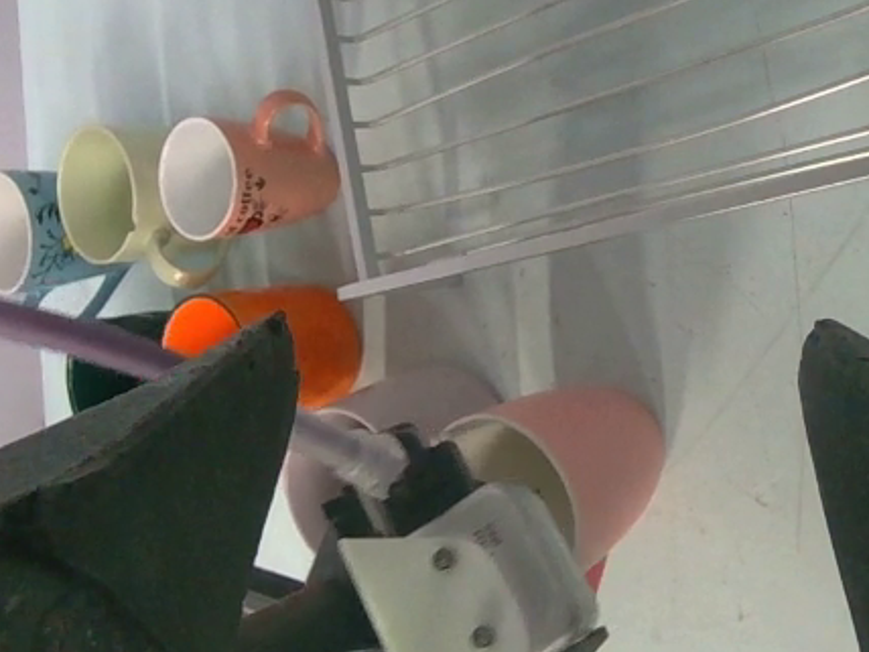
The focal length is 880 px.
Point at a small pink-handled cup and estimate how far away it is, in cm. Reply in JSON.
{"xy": [246, 173], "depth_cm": 47.4}
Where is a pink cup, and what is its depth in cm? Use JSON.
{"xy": [569, 439], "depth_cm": 36.8}
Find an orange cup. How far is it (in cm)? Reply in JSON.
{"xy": [210, 315], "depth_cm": 50.0}
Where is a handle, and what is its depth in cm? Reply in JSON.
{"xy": [281, 98], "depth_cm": 47.9}
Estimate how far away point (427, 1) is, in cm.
49.9
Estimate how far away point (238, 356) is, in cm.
12.2
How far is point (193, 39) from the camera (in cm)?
61.9
